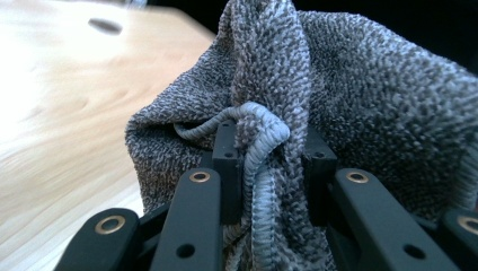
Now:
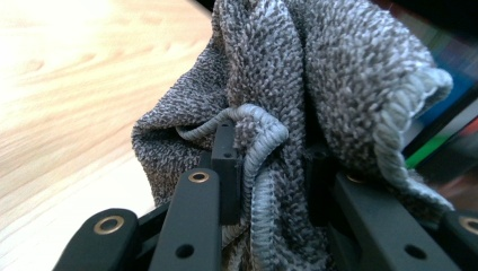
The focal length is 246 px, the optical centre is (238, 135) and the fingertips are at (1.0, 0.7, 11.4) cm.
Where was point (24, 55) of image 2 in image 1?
[72, 95]
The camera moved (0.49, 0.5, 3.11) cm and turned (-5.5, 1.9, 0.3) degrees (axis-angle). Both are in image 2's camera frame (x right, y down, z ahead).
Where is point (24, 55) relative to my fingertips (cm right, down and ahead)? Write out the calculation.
Match in image 1: (72, 95)
Lens distortion: small
Corrected for the turn = (72, 95) rotated by (5.5, -1.9, -0.3) degrees = (56, 70)
Parallax in x = 56 - 24 = 32 px
Pixels from centre = 56 - 238 = -182 px
Depth = (focal length * move right - pixels from centre * move ahead) / parallax = (246 * 0.49 - (-182) * 3.11) / 32 = (120.54 - (-566.02)) / 32 = 686.56 / 32 = 21.5 cm
Right of the camera ≈ -19.0 cm
Down from the camera ≈ -7.1 cm
Offset = (right, down, depth) - fingertips = (-19.0, -7.1, 21.5) - (1.0, 0.7, 11.4) = (-20.0, -7.8, 10.1) cm
Is that point where the fingertips would close? no
